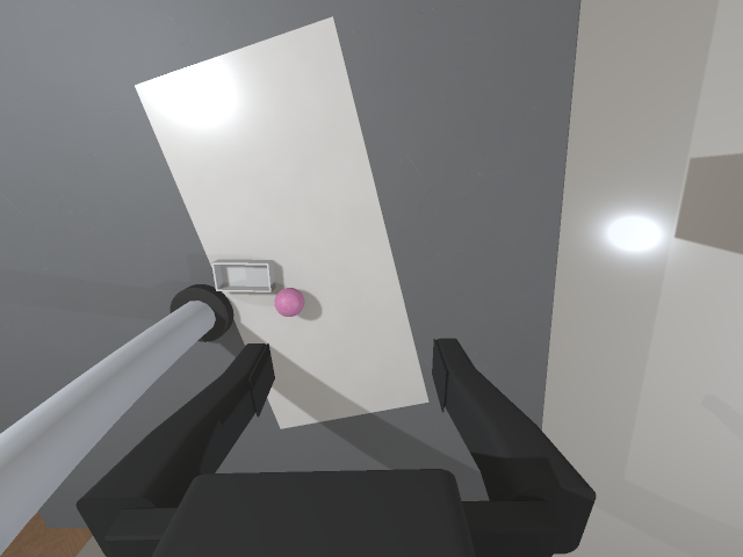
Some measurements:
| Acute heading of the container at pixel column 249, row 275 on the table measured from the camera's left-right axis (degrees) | 0 |
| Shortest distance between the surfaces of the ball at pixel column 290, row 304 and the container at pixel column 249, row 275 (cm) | 0.9 |
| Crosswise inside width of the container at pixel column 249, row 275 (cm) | 3.8 |
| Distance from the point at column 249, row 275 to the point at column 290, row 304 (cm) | 8.7 |
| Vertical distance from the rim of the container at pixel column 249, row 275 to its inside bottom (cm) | 1.7 |
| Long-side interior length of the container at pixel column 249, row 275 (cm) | 7.7 |
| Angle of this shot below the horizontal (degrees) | 72 |
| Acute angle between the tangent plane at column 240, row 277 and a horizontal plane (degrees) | 0 |
